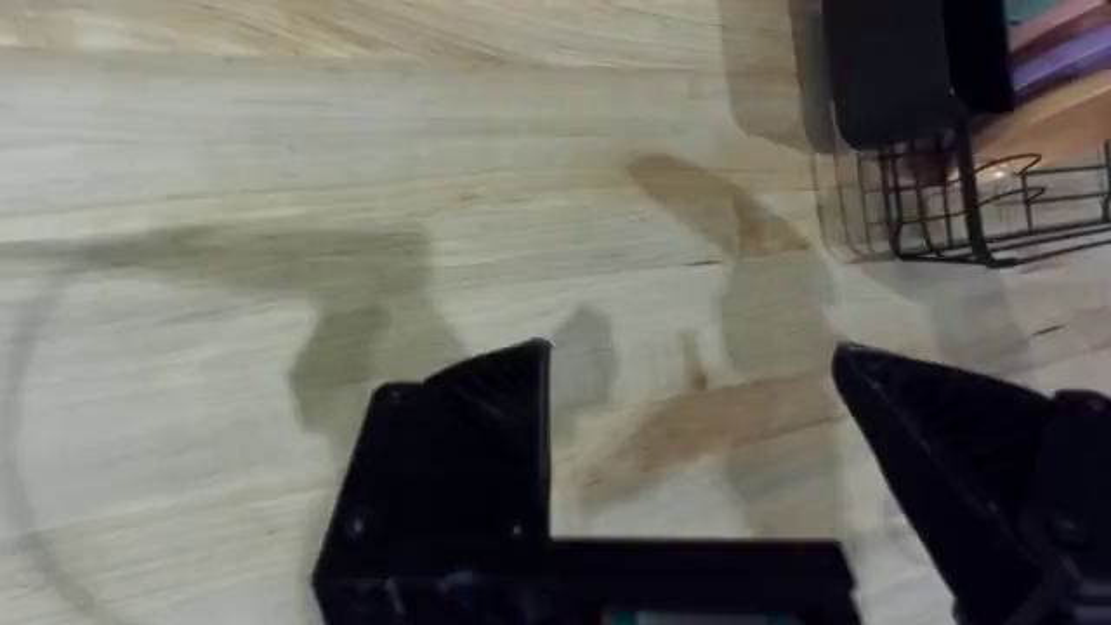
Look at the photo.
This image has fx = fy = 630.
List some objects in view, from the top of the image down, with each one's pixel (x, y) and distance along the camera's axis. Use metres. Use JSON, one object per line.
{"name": "purple object", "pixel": [1078, 66], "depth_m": 0.414}
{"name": "black wire basket", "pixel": [929, 198], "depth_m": 0.548}

